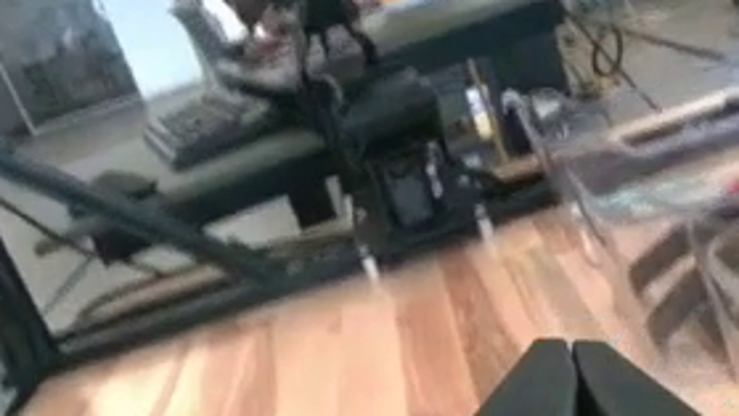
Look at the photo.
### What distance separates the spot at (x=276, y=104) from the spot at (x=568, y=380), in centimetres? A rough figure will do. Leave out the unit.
112

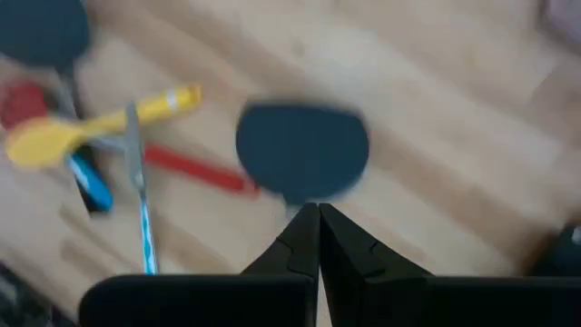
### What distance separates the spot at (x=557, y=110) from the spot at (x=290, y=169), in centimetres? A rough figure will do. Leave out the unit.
26

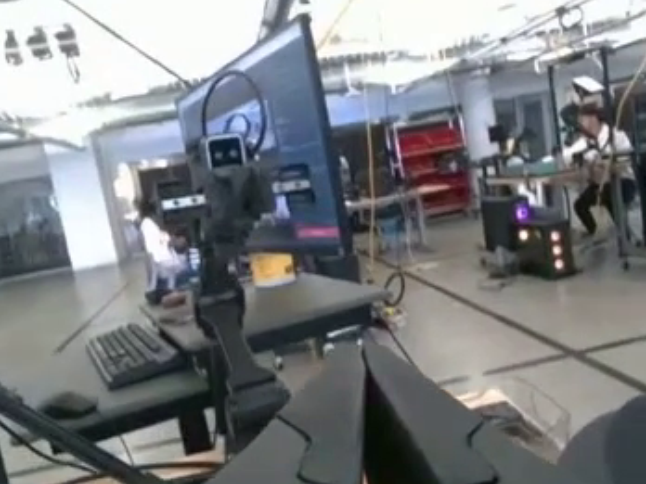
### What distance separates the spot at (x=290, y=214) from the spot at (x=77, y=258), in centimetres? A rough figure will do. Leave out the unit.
454

